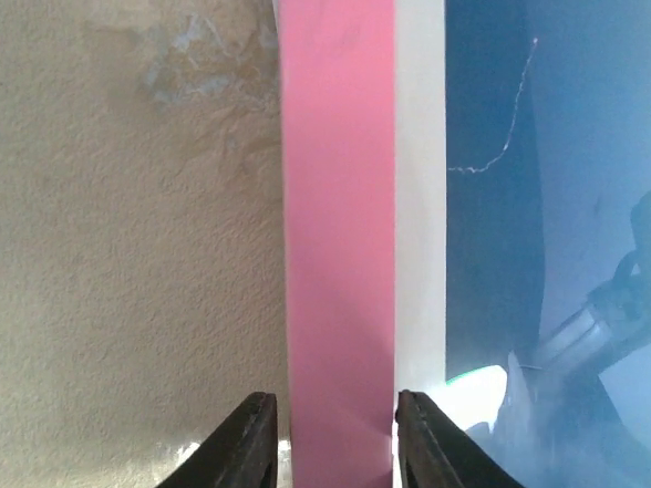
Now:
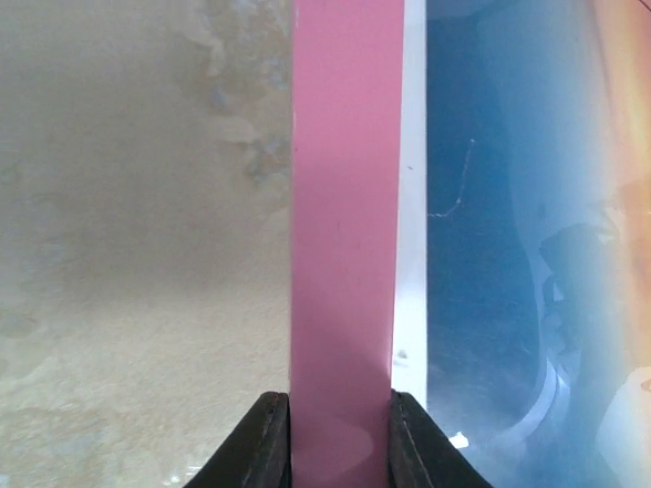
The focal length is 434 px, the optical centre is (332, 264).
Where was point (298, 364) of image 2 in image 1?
moved
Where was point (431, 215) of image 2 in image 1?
[459, 170]
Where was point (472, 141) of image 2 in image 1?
[535, 41]
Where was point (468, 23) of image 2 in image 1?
out of view
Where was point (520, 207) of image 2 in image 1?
[606, 160]
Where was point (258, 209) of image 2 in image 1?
[163, 153]
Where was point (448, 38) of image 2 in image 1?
out of view
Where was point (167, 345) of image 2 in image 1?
[12, 382]
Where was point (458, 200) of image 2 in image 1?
[507, 146]
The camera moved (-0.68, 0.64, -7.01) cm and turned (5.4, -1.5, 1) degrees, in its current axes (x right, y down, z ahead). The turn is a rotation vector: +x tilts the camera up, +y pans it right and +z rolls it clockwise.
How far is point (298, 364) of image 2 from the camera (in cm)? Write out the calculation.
Match in image 1: it moved, so can't triangulate
Depth by eye ≈ 8.6 cm
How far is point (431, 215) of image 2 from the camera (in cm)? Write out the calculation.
Match in image 1: (459, 170)
Lens distortion: small
With the camera's turn undone = (459, 170) rotated by (-5.4, 1.5, -1) degrees = (468, 209)
Shift in x = 468 - 431 = 37 px
Pixels from centre = 468 - 332 = 136 px
Depth = (focal length * move right - pixels from centre * move ahead) / shift = (434 * (-0.68) - 136 * (-7.01)) / 37 = (-295.12 - (-953.36)) / 37 = 658.24 / 37 = 17.8 cm
